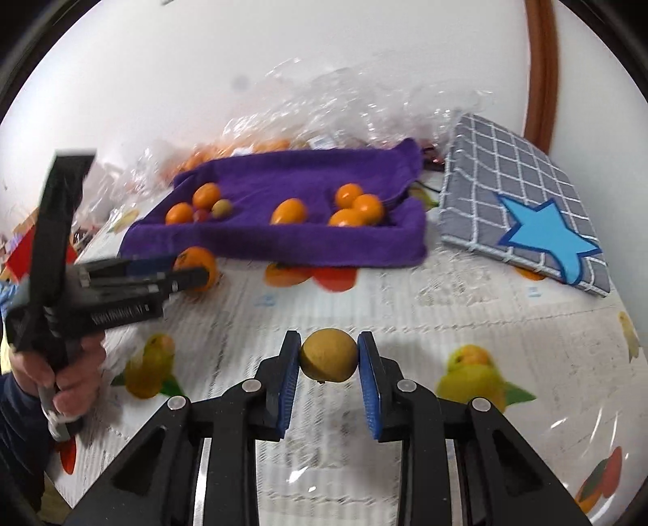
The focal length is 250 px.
Question: Depth reading at the tan longan at (328, 355), in centimeters?
Answer: 10.4 centimeters

Question: From this vantage point, how far off is the blue star at (523, 202), in centimeters?
Answer: 24.0 centimeters

Question: So is pixel (308, 327) further from the camera than 8 centimeters, would you say? Answer yes or no.
Answer: yes

Question: Which object lies further away from the lens, pixel (469, 351) or pixel (269, 212)?
Answer: pixel (269, 212)

Question: Compute the norm of the vector from the blue star at (523, 202) to the tan longan at (328, 355). In centimeters, please.
Answer: 31.3 centimeters

